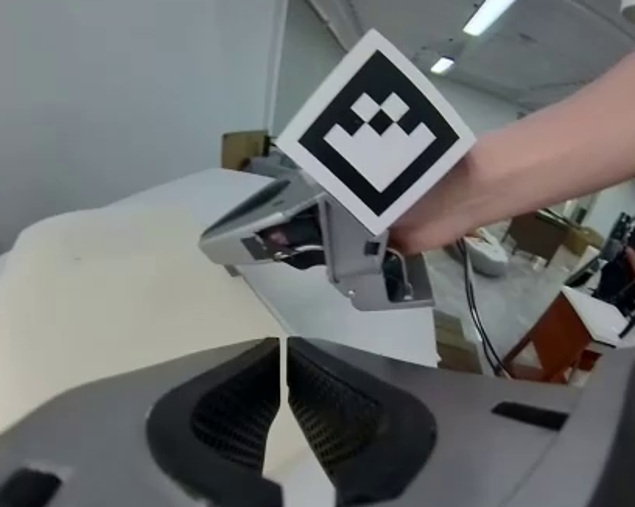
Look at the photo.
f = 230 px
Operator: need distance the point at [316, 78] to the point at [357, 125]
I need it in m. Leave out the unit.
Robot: 3.70
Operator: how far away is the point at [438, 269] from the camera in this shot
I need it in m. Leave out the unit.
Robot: 2.29
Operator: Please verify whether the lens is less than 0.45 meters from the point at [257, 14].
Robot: no
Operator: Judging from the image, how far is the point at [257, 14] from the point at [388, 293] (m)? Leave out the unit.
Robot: 1.93
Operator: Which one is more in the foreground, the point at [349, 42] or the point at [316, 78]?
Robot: point at [316, 78]
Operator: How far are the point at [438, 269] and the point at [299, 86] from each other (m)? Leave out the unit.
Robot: 2.59
